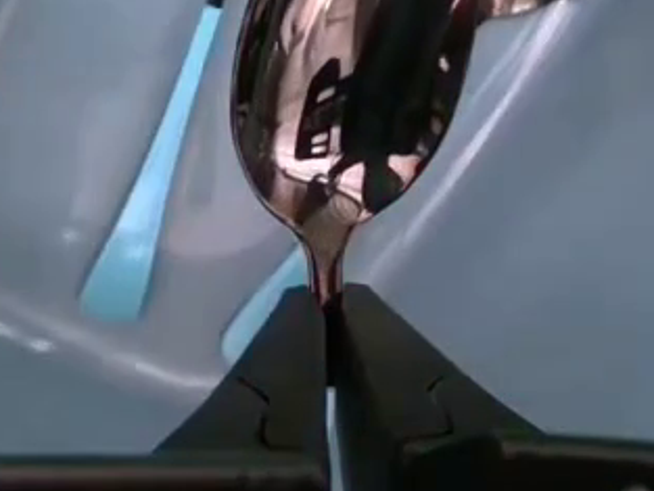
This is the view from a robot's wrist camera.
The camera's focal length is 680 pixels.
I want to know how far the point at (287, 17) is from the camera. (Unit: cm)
The point at (287, 17) is at a depth of 9.2 centimetres.
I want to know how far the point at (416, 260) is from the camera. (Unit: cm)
The point at (416, 260) is at a depth of 21.4 centimetres.
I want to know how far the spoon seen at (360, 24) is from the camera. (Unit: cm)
The spoon seen at (360, 24) is at a depth of 9.4 centimetres.
